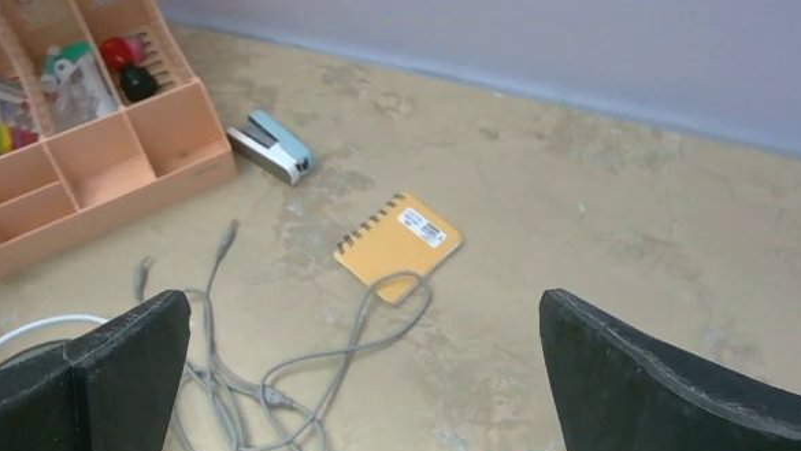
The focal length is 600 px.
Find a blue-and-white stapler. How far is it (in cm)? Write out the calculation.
Position in the image: (263, 141)
Opposite edges: (256, 164), (285, 129)
Size in pixels = √((285 - 256)² + (164 - 129)²) = 45 px
Real size ≈ 5.0 cm
Depth = focal length · real size / size in pixels = 600 · 5.0 / 45 = 66.7 cm
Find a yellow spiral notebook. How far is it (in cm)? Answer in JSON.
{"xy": [404, 240], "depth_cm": 58.8}
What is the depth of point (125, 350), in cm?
11.0
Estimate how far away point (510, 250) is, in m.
0.591
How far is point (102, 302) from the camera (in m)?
0.575
